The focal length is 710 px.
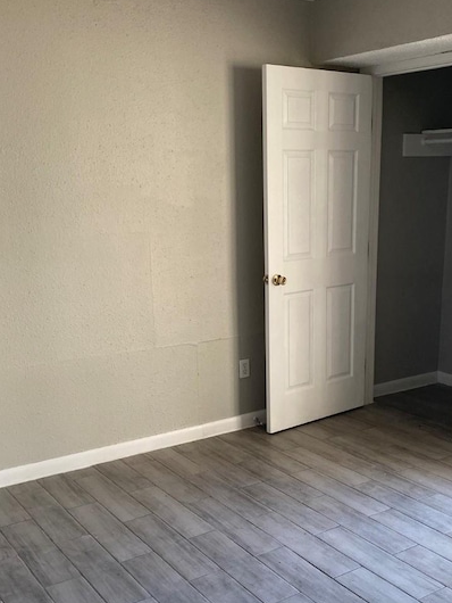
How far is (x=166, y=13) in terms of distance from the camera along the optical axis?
3.90 meters

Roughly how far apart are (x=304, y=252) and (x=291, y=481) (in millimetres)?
1398

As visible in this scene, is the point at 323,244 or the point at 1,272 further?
the point at 323,244

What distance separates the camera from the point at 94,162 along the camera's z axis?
3761mm

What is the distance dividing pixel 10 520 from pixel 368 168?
2.93 meters

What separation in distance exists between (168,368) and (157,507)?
949 mm

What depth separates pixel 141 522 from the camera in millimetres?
3252

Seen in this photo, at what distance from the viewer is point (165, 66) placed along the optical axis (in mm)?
3930

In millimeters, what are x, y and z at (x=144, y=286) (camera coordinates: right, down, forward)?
(-446, -81, 3979)

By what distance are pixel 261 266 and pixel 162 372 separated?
0.92m

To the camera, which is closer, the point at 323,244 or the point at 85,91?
the point at 85,91

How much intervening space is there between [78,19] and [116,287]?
1.33 metres

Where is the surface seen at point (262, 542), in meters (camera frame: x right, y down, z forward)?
(0.16, 1.05, 3.04)

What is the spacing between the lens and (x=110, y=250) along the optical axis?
12.6 feet

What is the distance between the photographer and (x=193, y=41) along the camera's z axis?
4003mm

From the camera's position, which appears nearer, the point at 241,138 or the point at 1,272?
the point at 1,272

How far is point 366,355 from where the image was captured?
15.6 feet

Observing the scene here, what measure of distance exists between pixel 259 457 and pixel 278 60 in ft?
7.63

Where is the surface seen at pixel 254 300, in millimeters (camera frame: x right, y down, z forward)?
(181, -1, 4427)

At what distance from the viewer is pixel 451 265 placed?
204 inches

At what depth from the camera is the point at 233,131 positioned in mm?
4221
